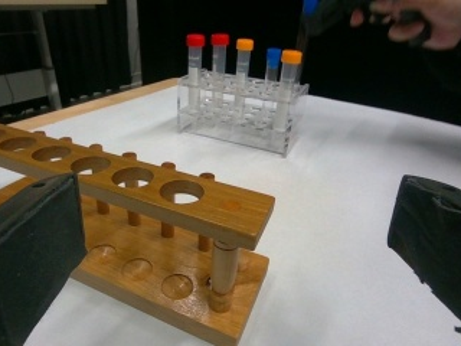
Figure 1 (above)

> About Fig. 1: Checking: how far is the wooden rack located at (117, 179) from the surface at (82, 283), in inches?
Around 3.3 inches.
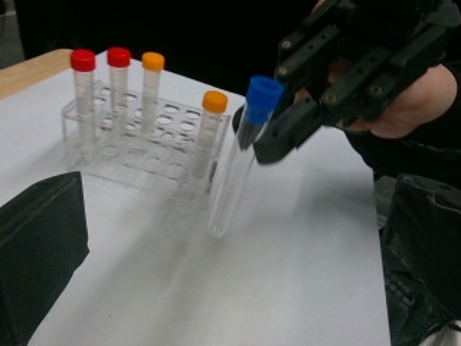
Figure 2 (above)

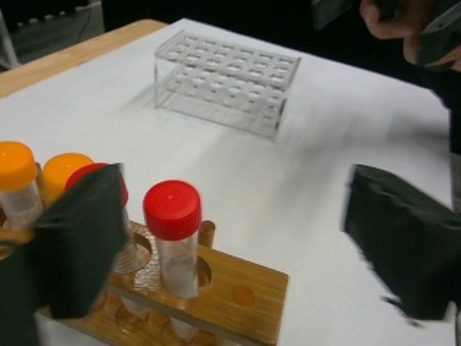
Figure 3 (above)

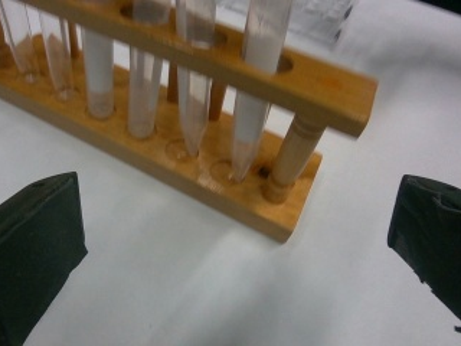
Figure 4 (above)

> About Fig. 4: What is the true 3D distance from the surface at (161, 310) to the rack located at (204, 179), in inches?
approx 2.7 inches
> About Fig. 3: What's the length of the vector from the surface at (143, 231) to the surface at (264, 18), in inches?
Somewhere around 41.3 inches.
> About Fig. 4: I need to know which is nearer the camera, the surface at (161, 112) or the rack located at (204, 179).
Pretty sure it's the rack located at (204, 179).
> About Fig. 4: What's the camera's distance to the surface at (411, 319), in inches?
The surface at (411, 319) sits about 6.3 inches away.
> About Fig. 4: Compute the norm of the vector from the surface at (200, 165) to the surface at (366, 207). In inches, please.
Roughly 4.3 inches.
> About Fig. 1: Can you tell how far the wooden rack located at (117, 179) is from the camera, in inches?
6.8 inches.
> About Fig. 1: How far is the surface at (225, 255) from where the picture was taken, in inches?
Its depth is about 6.2 inches.
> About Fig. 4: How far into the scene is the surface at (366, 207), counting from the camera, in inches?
Roughly 8.0 inches.
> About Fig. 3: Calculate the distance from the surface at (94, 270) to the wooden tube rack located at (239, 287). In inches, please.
Best guess: 3.3 inches.
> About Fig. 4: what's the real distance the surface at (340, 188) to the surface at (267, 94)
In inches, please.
Somewhere around 4.5 inches.
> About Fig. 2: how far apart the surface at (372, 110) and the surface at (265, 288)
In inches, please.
roughly 6.9 inches
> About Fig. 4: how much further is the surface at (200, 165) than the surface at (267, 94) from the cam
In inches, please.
2.3 inches behind.
